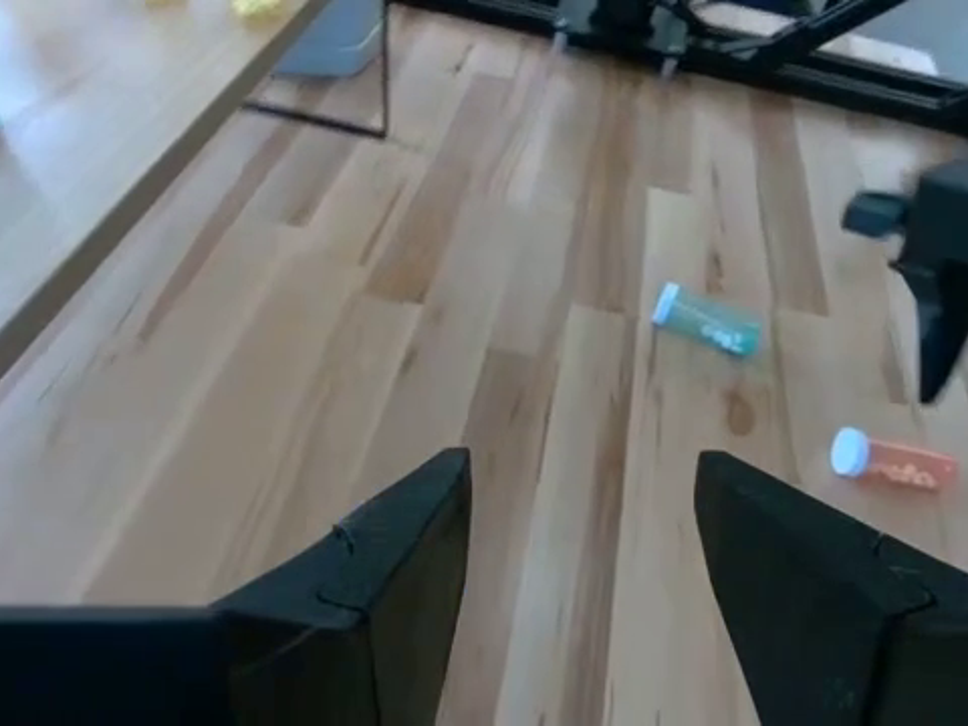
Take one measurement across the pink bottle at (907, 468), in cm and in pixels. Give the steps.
Real span ≈ 7.0 cm
Endpoints: (831, 447), (950, 481)
Span in the image = sqrt((950 - 831)^2 + (481 - 447)^2) = 124 px
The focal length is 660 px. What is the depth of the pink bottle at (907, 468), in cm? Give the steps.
Depth = focal length * real span / span in the image = 660 * 7.0 / 124 = 37.3 cm
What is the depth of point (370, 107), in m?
0.514
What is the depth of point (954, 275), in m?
0.300
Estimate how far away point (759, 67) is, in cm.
62.3
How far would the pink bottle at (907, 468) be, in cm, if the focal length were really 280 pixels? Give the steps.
Depth = focal length * real span / span in the image = 280 * 7.0 / 124 = 15.8 cm
